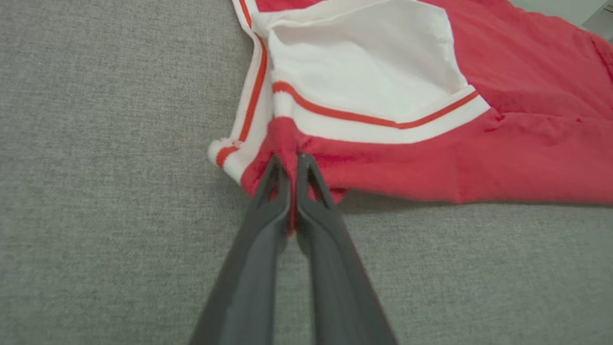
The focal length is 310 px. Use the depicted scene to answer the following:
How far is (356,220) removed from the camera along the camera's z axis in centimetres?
14.4

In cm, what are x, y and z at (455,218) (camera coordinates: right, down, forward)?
(7.7, 2.3, 16.6)

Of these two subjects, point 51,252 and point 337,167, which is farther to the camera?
point 337,167

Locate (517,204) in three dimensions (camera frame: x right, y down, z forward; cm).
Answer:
(12.3, 1.8, 18.9)

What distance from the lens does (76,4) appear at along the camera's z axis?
13.8 centimetres

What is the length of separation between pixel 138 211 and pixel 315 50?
110mm

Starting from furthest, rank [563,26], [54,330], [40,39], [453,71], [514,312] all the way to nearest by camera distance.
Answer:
[563,26], [453,71], [514,312], [40,39], [54,330]

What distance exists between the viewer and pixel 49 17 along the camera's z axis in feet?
0.423

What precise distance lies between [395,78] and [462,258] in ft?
0.326

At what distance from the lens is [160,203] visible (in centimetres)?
11.5

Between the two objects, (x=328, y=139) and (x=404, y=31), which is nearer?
(x=328, y=139)

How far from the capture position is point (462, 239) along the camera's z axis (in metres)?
0.163

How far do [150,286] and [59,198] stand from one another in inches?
1.78

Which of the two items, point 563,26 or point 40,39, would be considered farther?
point 563,26

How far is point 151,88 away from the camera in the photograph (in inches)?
5.19

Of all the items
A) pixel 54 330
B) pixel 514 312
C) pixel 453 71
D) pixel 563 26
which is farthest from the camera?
pixel 563 26

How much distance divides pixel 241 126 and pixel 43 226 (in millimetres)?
80

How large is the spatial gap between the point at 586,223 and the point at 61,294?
0.281 m

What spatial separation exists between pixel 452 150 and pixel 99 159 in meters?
0.172

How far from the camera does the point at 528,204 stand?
7.58 inches

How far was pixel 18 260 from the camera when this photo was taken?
9.2 cm

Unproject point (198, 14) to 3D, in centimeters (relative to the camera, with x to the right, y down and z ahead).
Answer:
(-6.1, -8.9, 16.3)

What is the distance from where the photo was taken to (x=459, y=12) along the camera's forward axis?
11.26 inches
